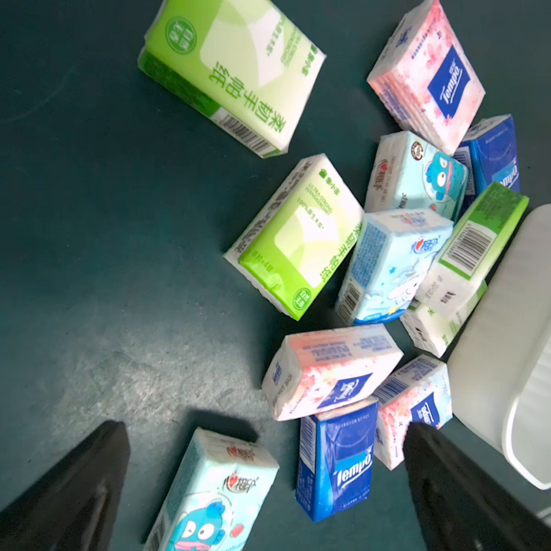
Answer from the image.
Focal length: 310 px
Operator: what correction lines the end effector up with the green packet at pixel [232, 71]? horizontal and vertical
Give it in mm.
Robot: left 16; up 99
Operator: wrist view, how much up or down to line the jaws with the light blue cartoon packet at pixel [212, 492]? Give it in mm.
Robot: down 88
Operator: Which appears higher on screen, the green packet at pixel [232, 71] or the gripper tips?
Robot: the green packet at pixel [232, 71]
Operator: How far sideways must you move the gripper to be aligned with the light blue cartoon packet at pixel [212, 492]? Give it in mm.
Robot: left 30
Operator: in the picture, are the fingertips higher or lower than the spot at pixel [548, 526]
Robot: higher
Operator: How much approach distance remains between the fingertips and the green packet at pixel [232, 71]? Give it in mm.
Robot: 93
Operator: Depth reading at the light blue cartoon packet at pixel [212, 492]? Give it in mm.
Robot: 166
